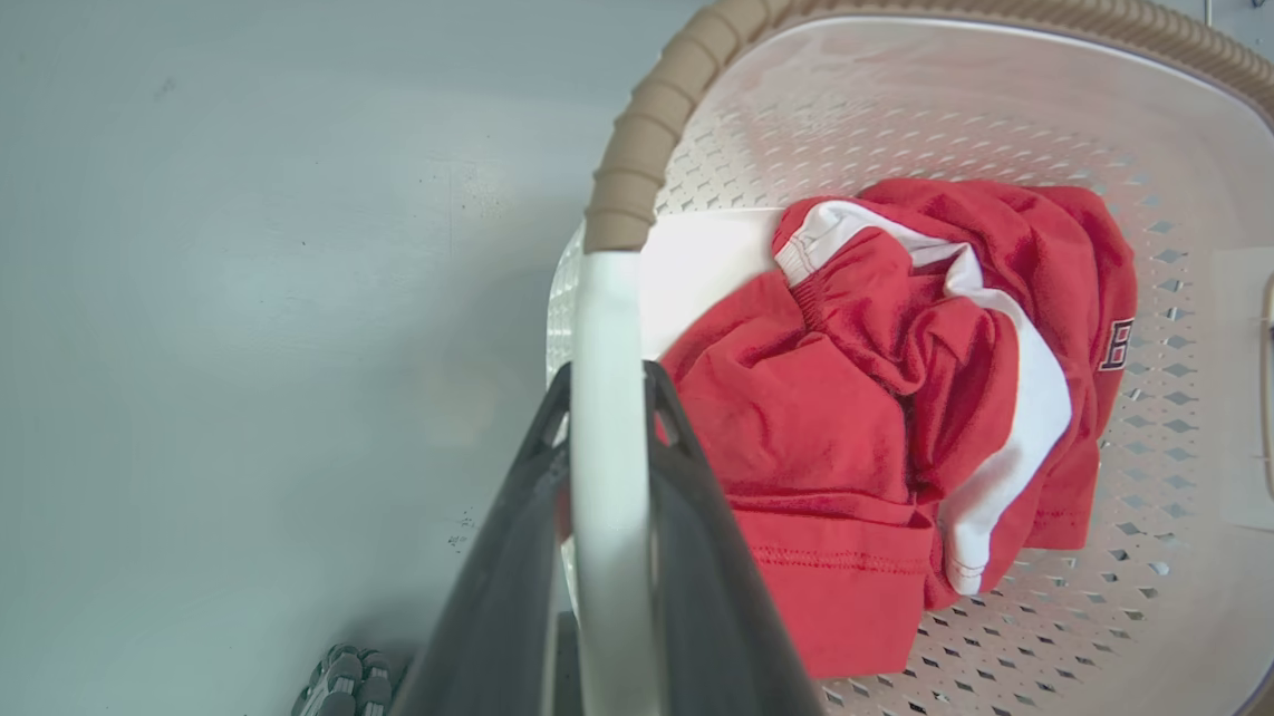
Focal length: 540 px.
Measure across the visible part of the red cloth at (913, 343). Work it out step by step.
Actual span ≈ 16.8 cm
Edge pixels: (846, 198), (1014, 558)
Span in pixels = √((1014 − 846)² + (558 − 198)²) = 397 px
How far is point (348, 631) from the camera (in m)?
0.38
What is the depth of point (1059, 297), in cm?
20.8
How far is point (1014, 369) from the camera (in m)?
0.19
